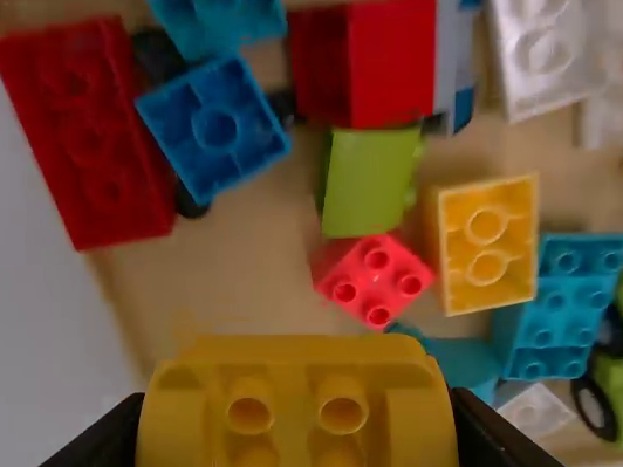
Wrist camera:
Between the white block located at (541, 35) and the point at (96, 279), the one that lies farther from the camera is the point at (96, 279).
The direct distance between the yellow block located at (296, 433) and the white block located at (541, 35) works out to five inches.
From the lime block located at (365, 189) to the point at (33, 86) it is four inches.
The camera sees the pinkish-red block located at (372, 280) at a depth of six inches.
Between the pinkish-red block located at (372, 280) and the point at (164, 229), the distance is three inches.
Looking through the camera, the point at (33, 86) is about five inches away.
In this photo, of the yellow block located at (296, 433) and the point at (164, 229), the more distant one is the point at (164, 229).
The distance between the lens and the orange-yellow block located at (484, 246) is six inches.
